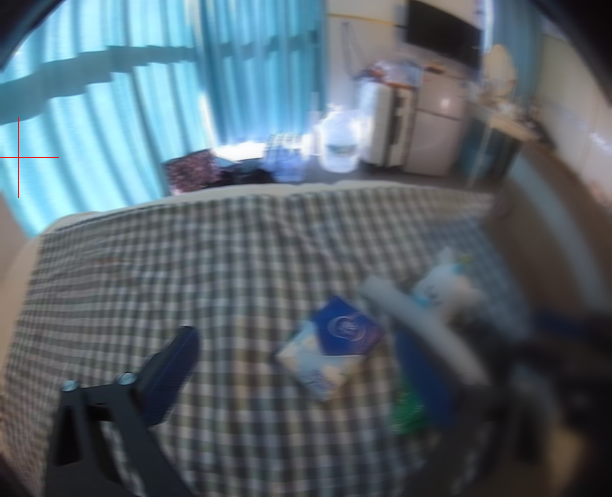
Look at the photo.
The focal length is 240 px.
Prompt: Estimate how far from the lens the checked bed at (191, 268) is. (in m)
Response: ~0.231 m

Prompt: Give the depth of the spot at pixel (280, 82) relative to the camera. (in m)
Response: ~1.378 m

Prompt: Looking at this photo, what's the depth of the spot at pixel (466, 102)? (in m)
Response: ~1.184 m

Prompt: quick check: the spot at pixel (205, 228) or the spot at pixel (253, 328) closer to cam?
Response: the spot at pixel (253, 328)

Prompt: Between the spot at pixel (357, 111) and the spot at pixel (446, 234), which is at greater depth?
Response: the spot at pixel (357, 111)

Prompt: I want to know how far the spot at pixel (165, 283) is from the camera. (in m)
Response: ~0.223 m

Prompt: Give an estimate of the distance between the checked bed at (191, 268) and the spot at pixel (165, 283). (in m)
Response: ~0.035 m

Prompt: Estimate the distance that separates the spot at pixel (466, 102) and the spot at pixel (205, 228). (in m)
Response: ~2.129 m

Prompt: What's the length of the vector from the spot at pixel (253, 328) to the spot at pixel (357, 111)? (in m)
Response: ~1.719 m

